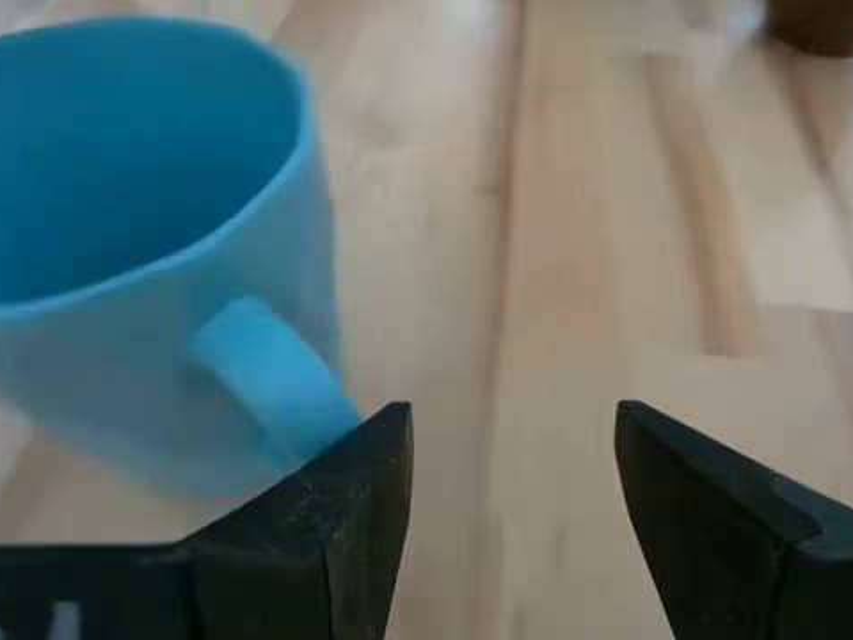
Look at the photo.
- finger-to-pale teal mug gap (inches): 5
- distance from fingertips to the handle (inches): 2
